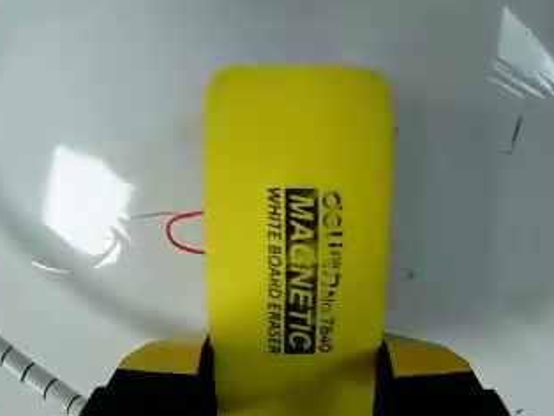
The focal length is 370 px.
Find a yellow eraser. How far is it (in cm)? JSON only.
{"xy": [299, 134], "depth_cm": 8.5}
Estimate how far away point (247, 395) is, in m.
0.086
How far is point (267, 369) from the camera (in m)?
0.086
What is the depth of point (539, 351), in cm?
14.0
